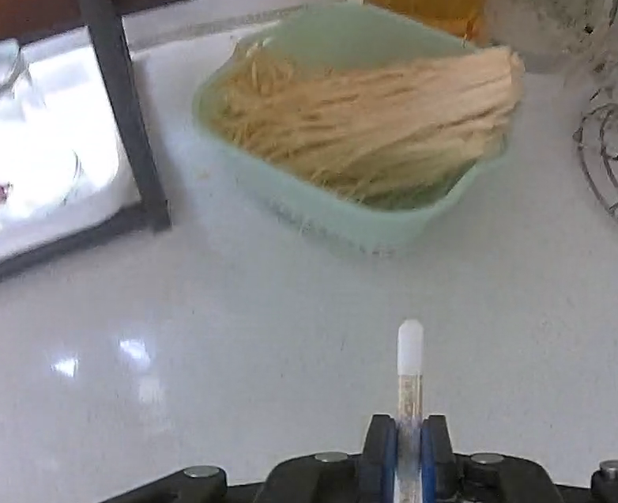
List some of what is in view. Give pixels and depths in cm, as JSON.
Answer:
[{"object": "table", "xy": [174, 365], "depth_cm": 26.6}]

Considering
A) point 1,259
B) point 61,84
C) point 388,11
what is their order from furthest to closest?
point 61,84 → point 388,11 → point 1,259

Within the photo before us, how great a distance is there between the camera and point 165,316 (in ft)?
0.92

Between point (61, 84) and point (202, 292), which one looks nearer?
point (202, 292)

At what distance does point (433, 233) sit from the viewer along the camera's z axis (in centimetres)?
30.5

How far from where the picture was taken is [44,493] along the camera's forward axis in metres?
0.23

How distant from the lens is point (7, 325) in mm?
279

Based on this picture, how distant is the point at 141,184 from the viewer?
0.28 metres

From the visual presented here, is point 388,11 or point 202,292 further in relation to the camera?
point 388,11

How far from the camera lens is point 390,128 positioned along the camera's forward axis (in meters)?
0.26

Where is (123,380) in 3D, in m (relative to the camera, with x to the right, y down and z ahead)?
(-0.087, 0.058, 0.262)

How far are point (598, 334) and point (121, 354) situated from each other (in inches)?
9.18

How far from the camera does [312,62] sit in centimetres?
32.2

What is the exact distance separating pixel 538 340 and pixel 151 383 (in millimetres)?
184

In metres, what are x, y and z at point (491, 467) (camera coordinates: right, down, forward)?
(0.032, 0.038, 0.097)

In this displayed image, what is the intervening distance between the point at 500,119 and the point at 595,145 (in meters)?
0.14

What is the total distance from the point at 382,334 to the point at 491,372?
2.12 inches

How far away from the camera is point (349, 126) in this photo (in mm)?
268
